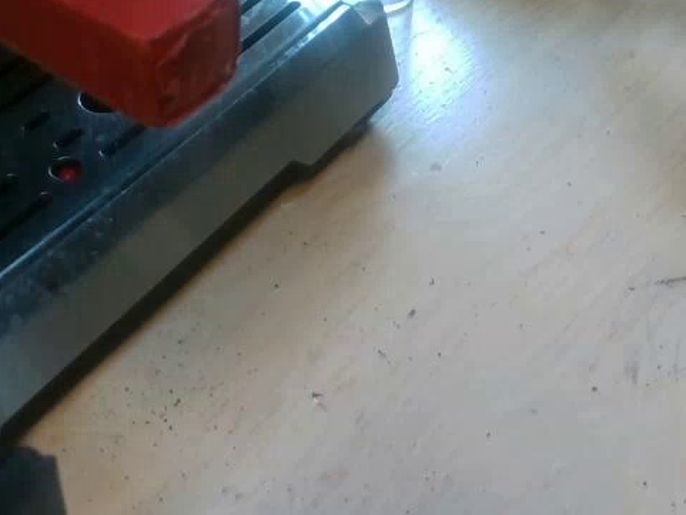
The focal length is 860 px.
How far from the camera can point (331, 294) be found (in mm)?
340

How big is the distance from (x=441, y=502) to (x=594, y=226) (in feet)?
0.485

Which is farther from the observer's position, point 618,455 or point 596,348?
point 596,348

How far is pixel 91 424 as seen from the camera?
0.980 ft

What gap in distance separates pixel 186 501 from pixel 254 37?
18.1cm

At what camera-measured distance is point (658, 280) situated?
349 millimetres

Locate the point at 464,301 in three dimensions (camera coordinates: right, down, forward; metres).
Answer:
(0.048, 0.017, 0.339)

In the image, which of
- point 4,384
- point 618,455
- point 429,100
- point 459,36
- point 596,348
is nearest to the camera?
point 4,384

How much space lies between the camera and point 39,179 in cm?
29.4

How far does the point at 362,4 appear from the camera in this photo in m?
0.374

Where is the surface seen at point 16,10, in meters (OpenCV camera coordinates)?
(-0.047, -0.035, 0.128)

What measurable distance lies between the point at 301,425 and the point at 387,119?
0.171 meters

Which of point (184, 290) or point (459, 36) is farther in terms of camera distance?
point (459, 36)

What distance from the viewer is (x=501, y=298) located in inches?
13.39

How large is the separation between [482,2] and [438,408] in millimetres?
263

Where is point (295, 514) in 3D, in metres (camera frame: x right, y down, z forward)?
(-0.015, 0.083, 0.278)

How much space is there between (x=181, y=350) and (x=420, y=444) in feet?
0.310

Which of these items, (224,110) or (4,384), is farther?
(224,110)

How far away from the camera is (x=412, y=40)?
17.87 inches

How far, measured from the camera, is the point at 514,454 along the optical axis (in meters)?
0.294

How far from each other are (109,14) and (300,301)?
0.735ft

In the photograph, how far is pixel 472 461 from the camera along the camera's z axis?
0.292 m

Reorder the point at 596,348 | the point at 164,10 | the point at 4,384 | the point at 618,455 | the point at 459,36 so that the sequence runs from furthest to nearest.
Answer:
the point at 459,36
the point at 596,348
the point at 618,455
the point at 4,384
the point at 164,10
